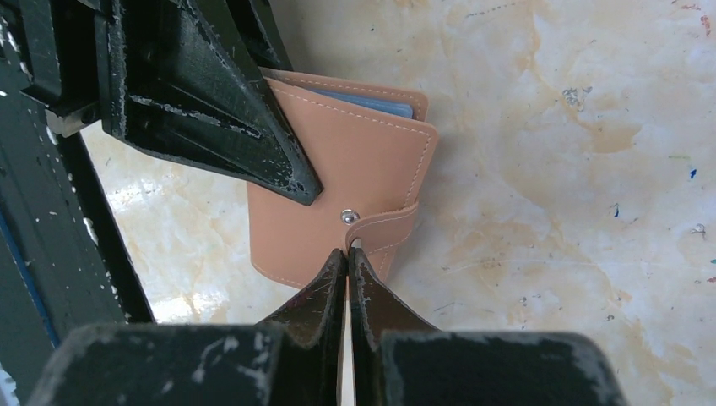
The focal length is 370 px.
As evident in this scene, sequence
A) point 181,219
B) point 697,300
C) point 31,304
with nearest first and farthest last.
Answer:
point 697,300, point 181,219, point 31,304

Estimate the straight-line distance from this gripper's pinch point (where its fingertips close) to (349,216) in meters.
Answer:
0.022

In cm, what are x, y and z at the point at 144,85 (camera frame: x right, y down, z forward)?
(-7.9, -4.4, 13.3)

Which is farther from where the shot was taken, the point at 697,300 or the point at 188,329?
the point at 697,300

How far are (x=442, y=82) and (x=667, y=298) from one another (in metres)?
0.149

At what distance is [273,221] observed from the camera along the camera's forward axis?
0.177m

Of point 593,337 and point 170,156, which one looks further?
point 593,337

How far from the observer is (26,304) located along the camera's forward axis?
245 millimetres

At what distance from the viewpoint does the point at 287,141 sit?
14.2cm

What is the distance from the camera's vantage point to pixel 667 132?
0.161m

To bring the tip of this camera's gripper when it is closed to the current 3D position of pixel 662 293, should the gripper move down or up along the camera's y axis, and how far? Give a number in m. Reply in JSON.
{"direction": "down", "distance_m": 0.022}

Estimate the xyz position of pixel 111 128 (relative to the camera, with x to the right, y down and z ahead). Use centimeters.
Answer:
(-9.5, -2.9, 13.9)

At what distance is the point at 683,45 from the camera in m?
0.154

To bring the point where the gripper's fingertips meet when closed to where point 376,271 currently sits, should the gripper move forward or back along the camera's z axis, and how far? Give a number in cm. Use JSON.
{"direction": "forward", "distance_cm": 2.9}

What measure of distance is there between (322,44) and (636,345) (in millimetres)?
217

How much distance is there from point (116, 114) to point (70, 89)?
1.5 cm

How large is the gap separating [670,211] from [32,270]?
37.4 centimetres

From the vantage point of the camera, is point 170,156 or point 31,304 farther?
point 31,304

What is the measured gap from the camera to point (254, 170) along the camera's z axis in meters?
0.155

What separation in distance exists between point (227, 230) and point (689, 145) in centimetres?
23.3

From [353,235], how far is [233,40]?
0.083 meters

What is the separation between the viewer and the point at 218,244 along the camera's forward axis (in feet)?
0.708

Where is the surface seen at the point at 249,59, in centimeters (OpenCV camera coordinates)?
(-3.9, -5.2, 12.9)

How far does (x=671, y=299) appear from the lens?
0.567ft

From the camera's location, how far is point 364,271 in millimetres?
114

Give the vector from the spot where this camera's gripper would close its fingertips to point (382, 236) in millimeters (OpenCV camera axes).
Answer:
(14, -8, 5)

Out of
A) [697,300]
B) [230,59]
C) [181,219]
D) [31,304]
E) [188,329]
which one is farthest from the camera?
[31,304]
